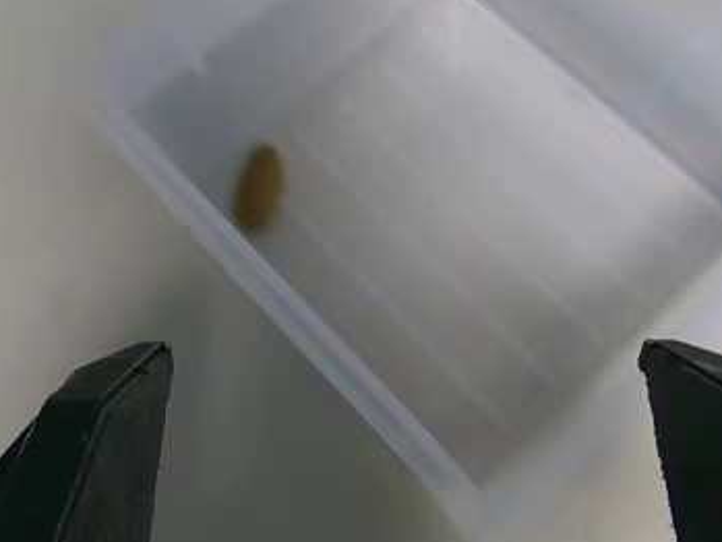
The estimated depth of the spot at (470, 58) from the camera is 197mm.
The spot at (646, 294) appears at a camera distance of 170mm.
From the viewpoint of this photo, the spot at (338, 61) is 199mm away.
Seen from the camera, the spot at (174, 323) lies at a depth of 176mm.
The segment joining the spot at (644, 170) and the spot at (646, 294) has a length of 30mm.
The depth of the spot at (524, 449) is 160mm.
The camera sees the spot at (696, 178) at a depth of 180mm.
